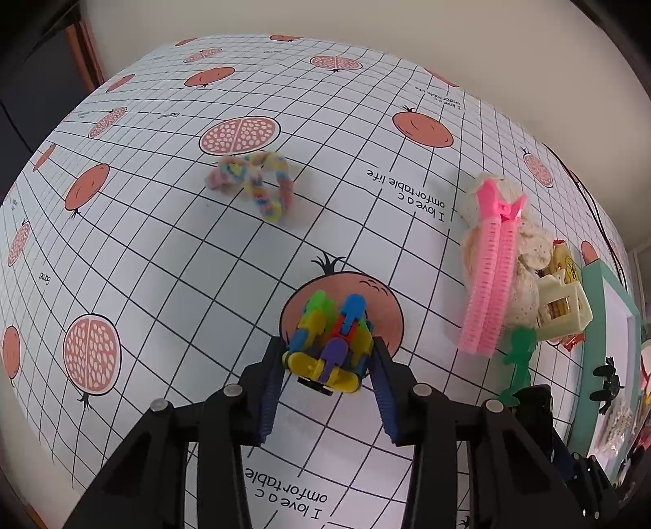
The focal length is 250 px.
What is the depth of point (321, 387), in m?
0.110
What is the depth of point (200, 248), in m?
0.145
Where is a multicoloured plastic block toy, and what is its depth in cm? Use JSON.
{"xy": [330, 346], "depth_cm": 9.6}
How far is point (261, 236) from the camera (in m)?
0.151
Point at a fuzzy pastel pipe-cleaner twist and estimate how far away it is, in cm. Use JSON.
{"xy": [247, 169], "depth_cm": 12.0}
